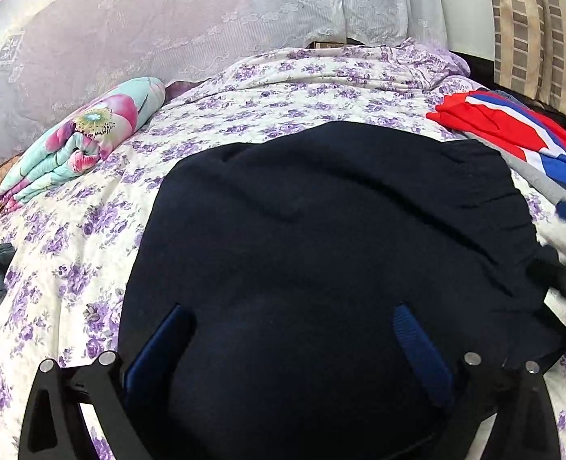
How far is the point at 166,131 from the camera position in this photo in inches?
17.76

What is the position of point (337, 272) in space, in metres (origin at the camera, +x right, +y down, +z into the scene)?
(0.025, 0.019, 0.112)

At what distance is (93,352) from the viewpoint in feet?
0.35

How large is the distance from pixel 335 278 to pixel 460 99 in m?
0.46

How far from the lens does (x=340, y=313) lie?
0.330 feet

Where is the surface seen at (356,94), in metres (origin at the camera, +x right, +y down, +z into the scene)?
(0.161, -0.303, 0.483)

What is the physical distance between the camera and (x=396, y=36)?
23.26 inches

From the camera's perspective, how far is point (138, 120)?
47.8cm

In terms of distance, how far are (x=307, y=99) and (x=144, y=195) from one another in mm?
402

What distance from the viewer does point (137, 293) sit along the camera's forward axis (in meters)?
0.12

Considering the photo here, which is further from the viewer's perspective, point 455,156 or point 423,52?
point 423,52

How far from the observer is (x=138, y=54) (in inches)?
21.37

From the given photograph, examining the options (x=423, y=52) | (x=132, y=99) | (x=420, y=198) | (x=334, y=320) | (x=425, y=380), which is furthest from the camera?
(x=423, y=52)

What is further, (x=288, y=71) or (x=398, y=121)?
(x=288, y=71)

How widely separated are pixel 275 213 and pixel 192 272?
0.169ft

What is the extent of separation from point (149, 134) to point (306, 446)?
0.56 meters

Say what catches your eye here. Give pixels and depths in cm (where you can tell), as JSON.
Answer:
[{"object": "white lace headboard cover", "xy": [169, 23]}, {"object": "purple-flowered bedsheet", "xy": [291, 88], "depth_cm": 54.9}, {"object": "folded floral blanket", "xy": [84, 153], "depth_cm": 34.2}, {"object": "dark navy pants", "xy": [324, 255], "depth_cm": 11.7}]

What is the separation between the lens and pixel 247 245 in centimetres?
12.2
